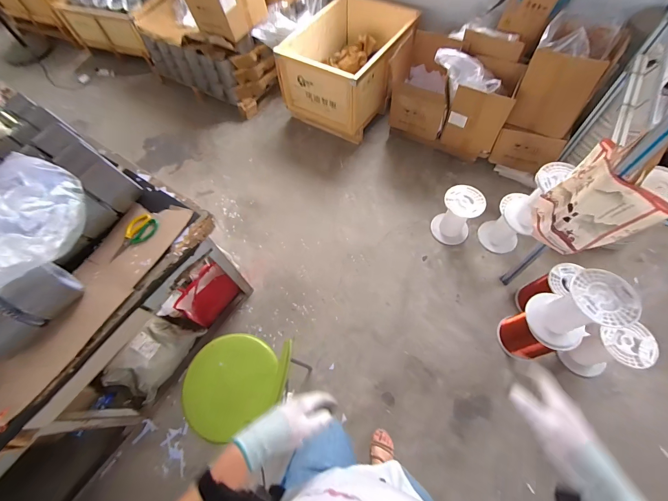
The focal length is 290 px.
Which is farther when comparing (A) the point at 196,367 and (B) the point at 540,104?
(B) the point at 540,104

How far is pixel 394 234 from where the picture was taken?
184.3cm

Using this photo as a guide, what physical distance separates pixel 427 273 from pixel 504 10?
171.8 cm

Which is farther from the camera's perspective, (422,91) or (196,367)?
(422,91)

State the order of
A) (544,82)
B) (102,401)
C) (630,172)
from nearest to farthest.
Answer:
(630,172) < (102,401) < (544,82)

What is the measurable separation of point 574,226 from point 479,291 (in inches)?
26.42

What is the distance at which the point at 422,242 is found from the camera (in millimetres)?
1805

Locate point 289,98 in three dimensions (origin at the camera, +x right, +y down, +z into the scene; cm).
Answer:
(-33.1, -113.8, 216.2)

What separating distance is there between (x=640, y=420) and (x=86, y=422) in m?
2.510

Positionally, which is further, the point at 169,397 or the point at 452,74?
the point at 452,74

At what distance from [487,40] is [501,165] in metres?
0.790

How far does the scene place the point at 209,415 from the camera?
39.97 inches

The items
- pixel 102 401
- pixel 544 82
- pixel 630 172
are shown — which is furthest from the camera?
pixel 544 82

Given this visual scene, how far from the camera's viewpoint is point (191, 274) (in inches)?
60.10

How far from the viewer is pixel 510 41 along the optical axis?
175.1cm

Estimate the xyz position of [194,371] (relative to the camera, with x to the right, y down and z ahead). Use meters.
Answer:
(-0.510, 0.442, 1.053)

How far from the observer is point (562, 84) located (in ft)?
5.161

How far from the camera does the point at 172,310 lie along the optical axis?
1465 millimetres

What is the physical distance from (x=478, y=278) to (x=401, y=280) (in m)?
0.459

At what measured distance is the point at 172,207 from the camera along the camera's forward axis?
103.1 cm

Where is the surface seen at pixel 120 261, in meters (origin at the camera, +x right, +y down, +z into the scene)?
(-0.705, 0.036, 0.955)

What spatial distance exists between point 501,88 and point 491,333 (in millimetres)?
1604

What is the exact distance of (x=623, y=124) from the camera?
3.662 feet
